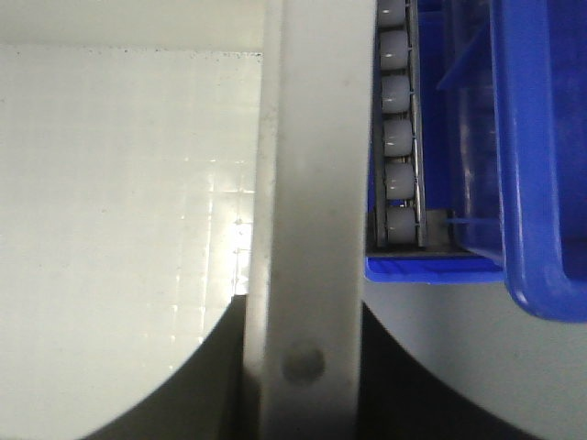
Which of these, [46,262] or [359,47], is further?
[46,262]

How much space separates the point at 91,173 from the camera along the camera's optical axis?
0.297 meters

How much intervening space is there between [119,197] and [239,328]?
8.90 inches

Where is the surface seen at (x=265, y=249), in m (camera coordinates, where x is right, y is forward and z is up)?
(-0.004, 0.069, -0.007)

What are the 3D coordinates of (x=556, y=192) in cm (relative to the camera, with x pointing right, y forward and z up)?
(11.1, 19.2, 0.5)

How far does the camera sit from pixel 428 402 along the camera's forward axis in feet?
0.225

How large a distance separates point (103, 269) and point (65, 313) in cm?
3.7

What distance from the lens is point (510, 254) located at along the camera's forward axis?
20.0 cm

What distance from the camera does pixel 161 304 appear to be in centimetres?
28.9

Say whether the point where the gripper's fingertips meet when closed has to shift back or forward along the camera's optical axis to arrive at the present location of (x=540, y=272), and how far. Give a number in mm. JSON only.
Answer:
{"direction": "forward", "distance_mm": 73}

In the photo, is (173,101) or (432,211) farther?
(432,211)

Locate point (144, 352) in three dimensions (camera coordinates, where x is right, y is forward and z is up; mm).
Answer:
(-95, 293, -95)

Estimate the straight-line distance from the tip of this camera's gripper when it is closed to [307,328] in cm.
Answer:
3.6

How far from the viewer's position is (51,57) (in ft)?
1.000

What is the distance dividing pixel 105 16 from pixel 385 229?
0.799 ft

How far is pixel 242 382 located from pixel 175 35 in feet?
0.808

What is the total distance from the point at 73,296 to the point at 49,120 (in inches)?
4.59

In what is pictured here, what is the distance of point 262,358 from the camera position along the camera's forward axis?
8.2 centimetres

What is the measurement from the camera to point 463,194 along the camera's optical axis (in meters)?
0.335

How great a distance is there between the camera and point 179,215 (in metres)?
0.289

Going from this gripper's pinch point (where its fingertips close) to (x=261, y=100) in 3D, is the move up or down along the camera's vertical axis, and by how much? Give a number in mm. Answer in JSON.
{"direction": "up", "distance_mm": 48}

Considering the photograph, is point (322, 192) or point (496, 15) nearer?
point (322, 192)

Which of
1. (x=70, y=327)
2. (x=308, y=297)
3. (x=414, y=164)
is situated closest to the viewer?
(x=308, y=297)

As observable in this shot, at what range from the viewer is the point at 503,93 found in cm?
20.4

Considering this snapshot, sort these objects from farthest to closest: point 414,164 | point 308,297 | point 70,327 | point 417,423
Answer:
point 414,164 → point 70,327 → point 308,297 → point 417,423

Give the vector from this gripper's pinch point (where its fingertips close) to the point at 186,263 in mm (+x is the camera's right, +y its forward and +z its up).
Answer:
(-67, 167, -7)

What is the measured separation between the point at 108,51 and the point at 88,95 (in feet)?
0.104
